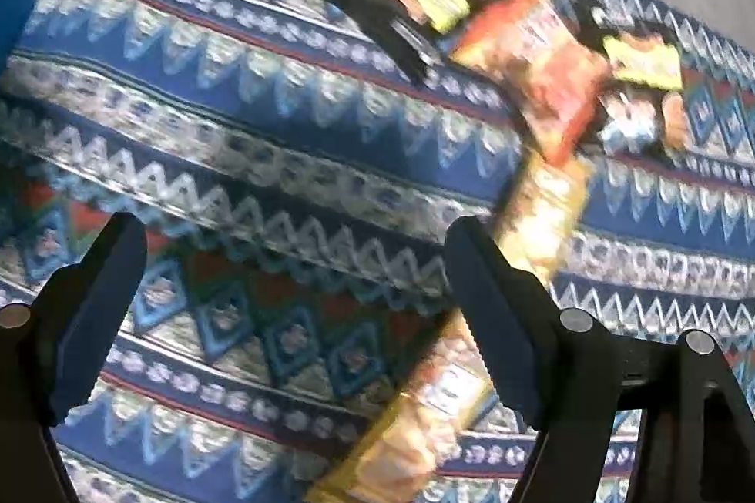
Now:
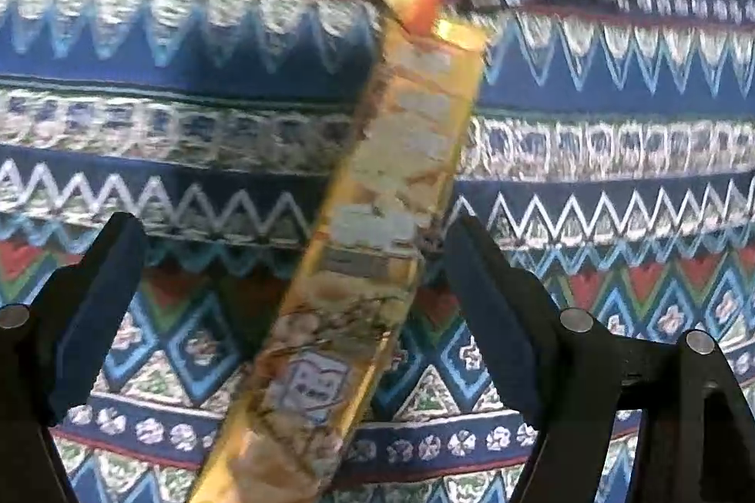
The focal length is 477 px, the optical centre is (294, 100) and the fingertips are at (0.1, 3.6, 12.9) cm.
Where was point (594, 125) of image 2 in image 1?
[639, 247]
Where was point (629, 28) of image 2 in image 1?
[677, 182]
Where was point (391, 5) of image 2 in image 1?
[540, 142]
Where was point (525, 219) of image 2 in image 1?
[584, 303]
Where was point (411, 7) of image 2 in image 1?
[554, 147]
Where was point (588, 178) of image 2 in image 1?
[629, 283]
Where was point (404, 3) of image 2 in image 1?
[550, 143]
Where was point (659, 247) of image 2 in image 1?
[665, 341]
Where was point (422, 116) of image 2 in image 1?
[547, 222]
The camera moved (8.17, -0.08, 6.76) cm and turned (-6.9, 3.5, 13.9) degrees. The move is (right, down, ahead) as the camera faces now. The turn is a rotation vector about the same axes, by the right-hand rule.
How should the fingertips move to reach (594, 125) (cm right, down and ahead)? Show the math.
Match in image 1: (639, 247)
Lens distortion: too large to triangulate
Depth ~ 18.9 cm
Right of the camera ~ 13.9 cm
Down from the camera ~ 1.2 cm
From the fingertips = (right, down, depth) - fingertips = (13.9, 1.2, 18.9) - (0.1, 3.6, 12.9) = (13.8, -2.4, 6.0) cm
Is that point where the fingertips would close? no
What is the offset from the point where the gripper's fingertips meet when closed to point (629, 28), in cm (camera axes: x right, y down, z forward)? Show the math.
Match in image 1: (677, 182)
Lens distortion: too large to triangulate
Depth ~ 19.8 cm
Right of the camera ~ 17.2 cm
Down from the camera ~ -3.7 cm
From the fingertips = (right, down, depth) - fingertips = (17.2, -3.7, 19.8) - (0.1, 3.6, 12.9) = (17.1, -7.3, 6.9) cm
Is that point where the fingertips would close? no
